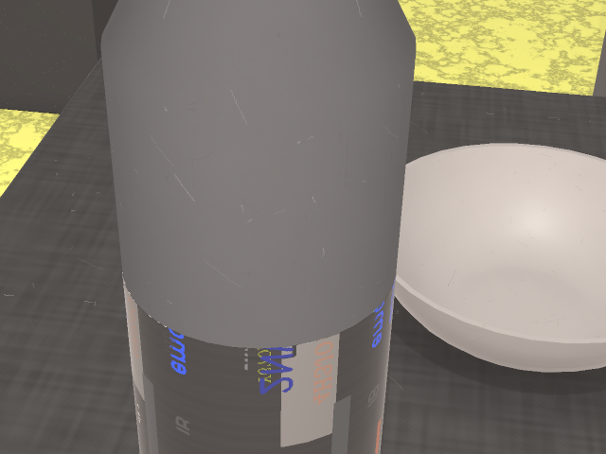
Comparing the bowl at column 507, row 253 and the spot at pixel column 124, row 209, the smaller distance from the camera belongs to the spot at pixel column 124, row 209.
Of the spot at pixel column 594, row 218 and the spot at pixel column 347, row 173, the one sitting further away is the spot at pixel column 594, row 218.
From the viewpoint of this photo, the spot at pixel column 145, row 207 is 28.6 cm away.
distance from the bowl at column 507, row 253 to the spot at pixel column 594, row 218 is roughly 5.3 cm
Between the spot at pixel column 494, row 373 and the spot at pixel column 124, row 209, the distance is 27.8 cm.
